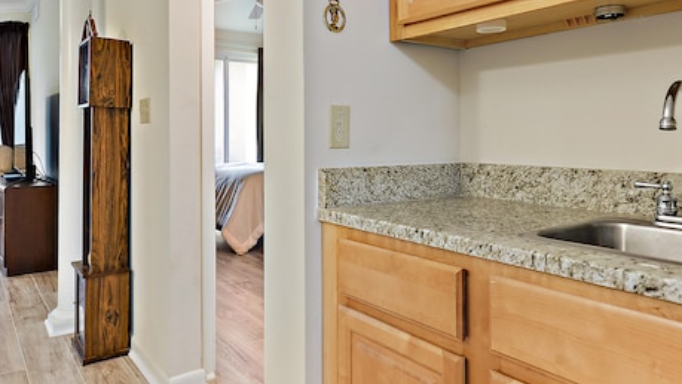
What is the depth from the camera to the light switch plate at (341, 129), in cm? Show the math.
Edge pixels: (340, 104), (339, 149)
True size parallel to the image plane: about 12.4 cm
Apparent size = sqrt((340 - 339)^2 + (149 - 104)^2) = 45 px
Focal length: about 520 px
Distance from the camera = focal length * true size / apparent size = 520 * 12.4 / 45 = 143.3 cm
